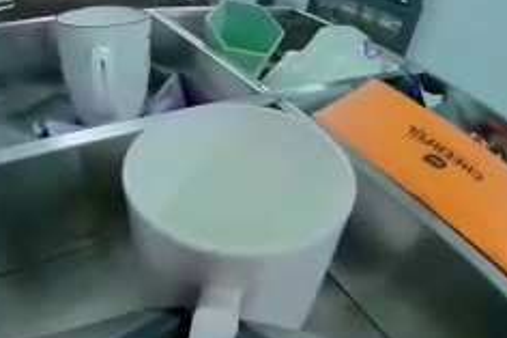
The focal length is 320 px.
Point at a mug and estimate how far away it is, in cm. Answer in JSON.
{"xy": [106, 41], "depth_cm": 22.7}
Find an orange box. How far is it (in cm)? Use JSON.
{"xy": [493, 203], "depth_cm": 14.1}
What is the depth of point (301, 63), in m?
0.294
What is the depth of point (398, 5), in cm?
152.3
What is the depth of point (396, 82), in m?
0.272
